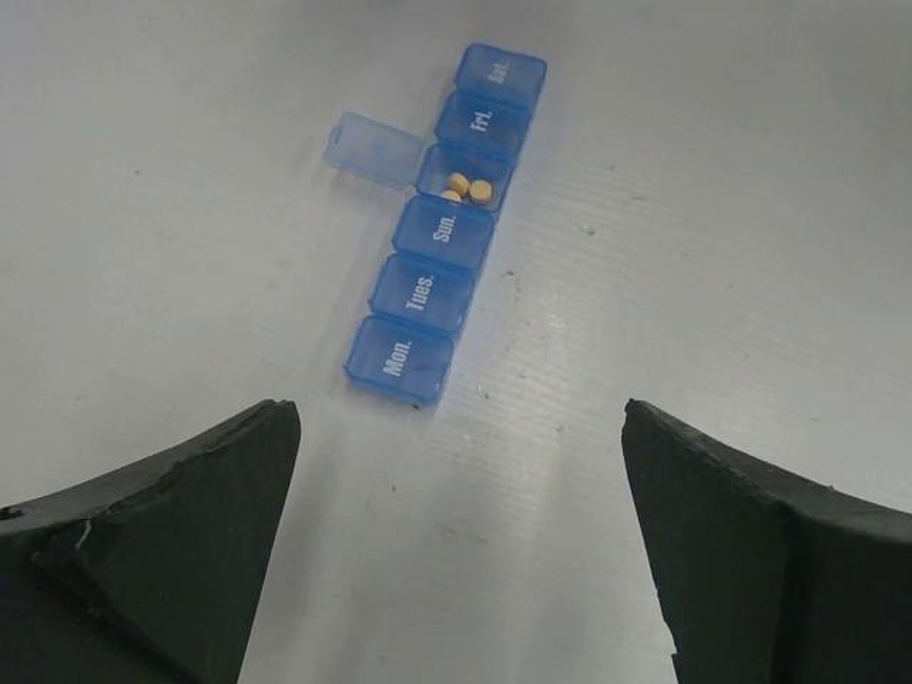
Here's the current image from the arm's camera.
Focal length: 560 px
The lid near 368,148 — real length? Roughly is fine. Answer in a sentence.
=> A ruler laid along the lid near 368,148 would read about 39 mm.
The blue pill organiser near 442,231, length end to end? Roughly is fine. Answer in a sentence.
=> The longest side of the blue pill organiser near 442,231 is approximately 39 mm.
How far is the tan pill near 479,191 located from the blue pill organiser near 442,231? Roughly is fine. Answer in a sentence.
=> The blue pill organiser near 442,231 lies at a distance from the tan pill near 479,191 of about 26 mm.
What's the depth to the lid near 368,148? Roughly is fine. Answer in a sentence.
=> Measured from the camera, the lid near 368,148 is 244 mm away.
